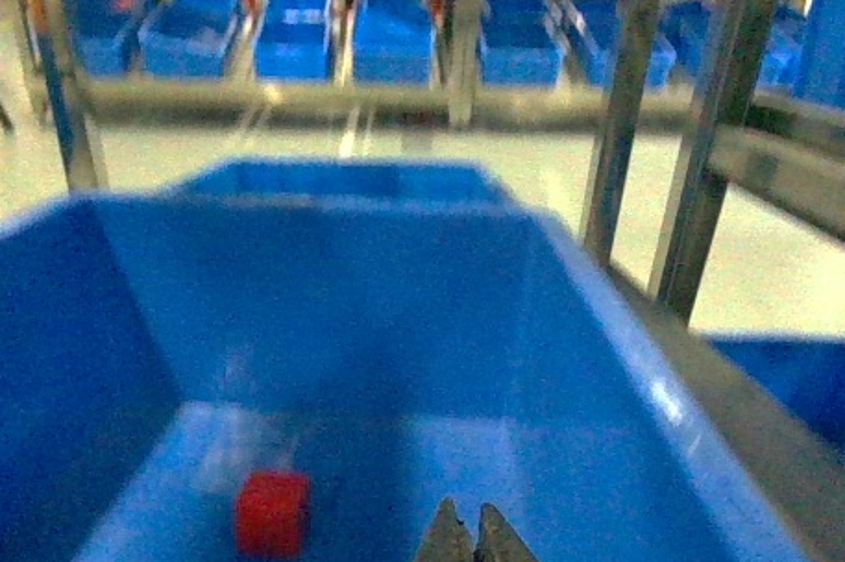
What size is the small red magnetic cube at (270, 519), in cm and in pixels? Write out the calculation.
Physical span ≈ 5.1 cm
Edge pixels: (267, 558), (275, 471)
Span in the image = √((275 − 267)² + (558 − 471)²) = 87 px
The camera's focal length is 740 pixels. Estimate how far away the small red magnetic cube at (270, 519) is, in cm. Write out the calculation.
Depth = focal length × physical span ÷ span in the image = 740 × 5.1 ÷ 87 = 43.4 cm
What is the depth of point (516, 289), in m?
0.548
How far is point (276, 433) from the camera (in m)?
0.567
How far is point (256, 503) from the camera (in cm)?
42.2
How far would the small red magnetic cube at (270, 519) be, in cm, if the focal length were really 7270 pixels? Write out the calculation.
Depth = focal length × physical span ÷ span in the image = 7270 × 5.1 ÷ 87 = 426.2 cm
